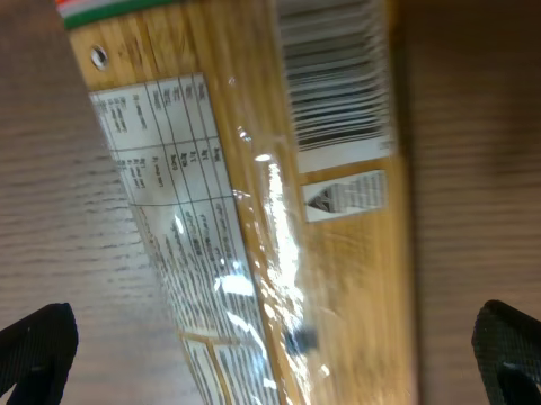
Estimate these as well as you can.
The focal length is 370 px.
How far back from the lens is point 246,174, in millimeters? 95 mm.
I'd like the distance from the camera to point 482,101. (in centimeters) 10.9 cm.
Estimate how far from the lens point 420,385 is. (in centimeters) 15.5 cm.
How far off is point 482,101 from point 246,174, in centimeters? 7.6 cm.
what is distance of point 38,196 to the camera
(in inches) 5.6 in.
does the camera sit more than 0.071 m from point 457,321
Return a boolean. True
